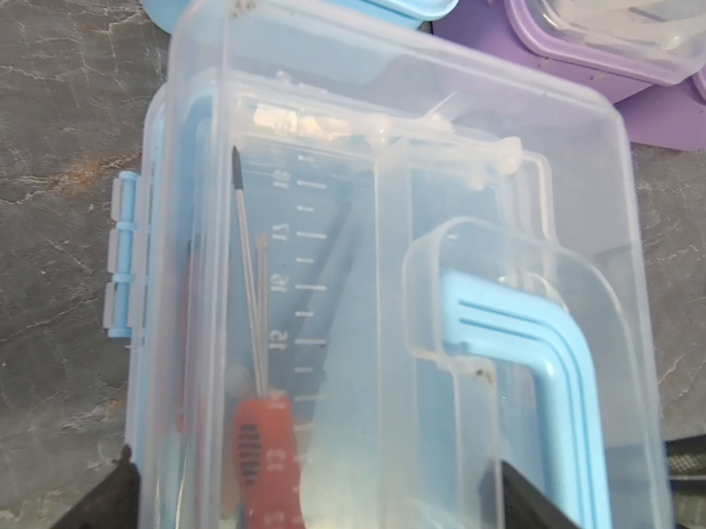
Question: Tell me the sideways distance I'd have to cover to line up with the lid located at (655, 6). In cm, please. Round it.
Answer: right: 19

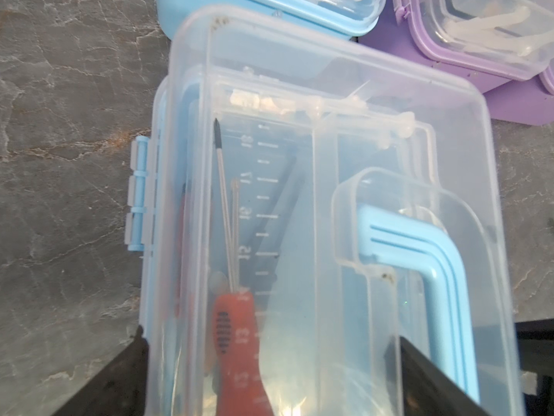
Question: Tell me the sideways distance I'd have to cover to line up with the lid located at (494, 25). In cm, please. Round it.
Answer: right: 18

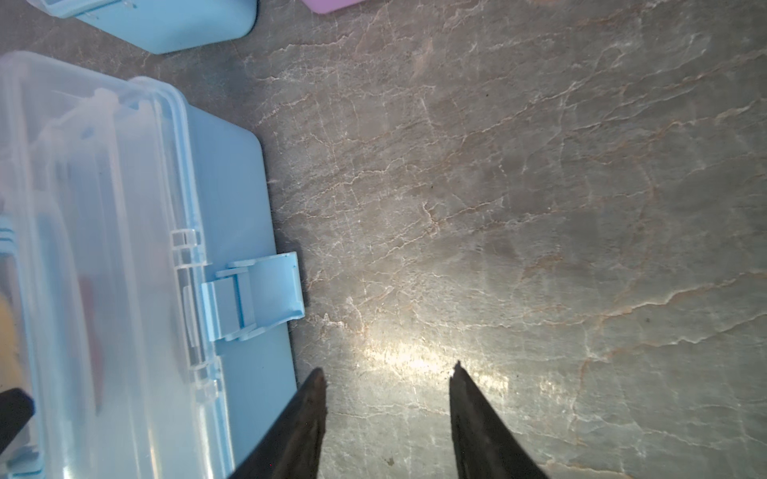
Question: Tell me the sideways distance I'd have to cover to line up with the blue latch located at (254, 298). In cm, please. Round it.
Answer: left: 9

